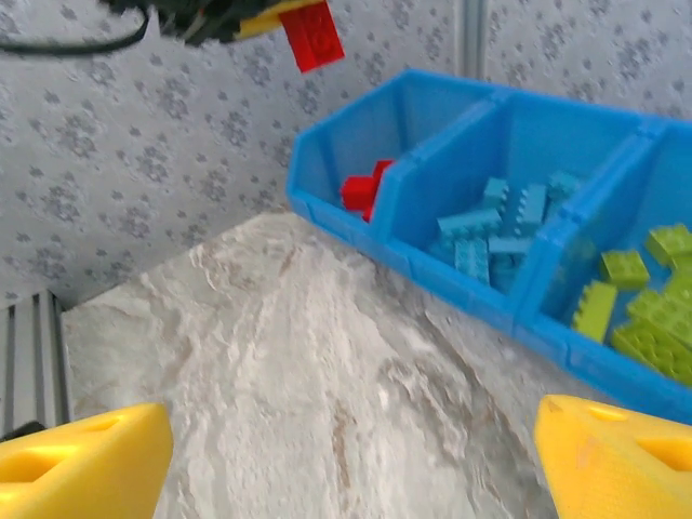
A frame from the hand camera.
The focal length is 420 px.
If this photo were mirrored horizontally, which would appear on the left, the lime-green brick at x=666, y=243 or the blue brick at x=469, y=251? the lime-green brick
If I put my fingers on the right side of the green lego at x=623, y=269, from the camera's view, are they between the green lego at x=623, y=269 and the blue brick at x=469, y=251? no
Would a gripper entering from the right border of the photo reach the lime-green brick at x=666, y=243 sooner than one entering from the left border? yes
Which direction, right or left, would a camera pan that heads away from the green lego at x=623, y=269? left
